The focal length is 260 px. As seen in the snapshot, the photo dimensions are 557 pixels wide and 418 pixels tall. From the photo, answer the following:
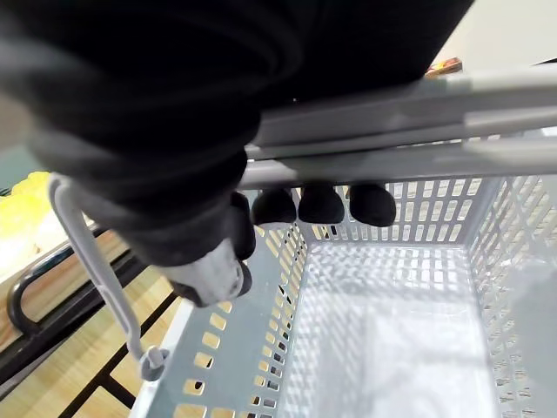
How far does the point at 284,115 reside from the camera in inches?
3.48

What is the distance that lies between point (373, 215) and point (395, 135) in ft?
0.092

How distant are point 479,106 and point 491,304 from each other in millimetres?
287

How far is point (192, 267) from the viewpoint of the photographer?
0.077 metres

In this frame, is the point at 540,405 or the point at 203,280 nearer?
the point at 203,280

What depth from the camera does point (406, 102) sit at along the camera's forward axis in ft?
0.238

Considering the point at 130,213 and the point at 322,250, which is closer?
the point at 130,213

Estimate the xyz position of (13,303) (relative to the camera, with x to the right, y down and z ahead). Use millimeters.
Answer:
(-337, 110, 336)

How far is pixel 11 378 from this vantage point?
1.076 ft

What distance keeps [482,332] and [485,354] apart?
25 mm

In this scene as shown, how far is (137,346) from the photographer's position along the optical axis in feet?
0.490

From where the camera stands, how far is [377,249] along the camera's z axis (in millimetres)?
358

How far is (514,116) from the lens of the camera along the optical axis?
74mm

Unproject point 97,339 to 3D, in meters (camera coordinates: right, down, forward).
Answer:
(-0.279, 0.193, 0.420)

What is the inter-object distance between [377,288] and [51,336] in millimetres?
463

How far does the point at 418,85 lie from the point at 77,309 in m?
0.502

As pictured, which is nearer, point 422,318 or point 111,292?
point 111,292

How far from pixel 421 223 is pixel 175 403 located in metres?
0.342

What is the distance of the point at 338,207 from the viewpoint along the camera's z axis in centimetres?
10.2

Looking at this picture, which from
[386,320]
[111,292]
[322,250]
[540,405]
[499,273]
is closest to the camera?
[111,292]

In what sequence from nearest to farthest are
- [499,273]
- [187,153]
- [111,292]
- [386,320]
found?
[187,153] → [111,292] → [499,273] → [386,320]

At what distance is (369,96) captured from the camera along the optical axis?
0.247 ft

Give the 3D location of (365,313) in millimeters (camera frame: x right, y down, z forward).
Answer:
(122, 124, 344)
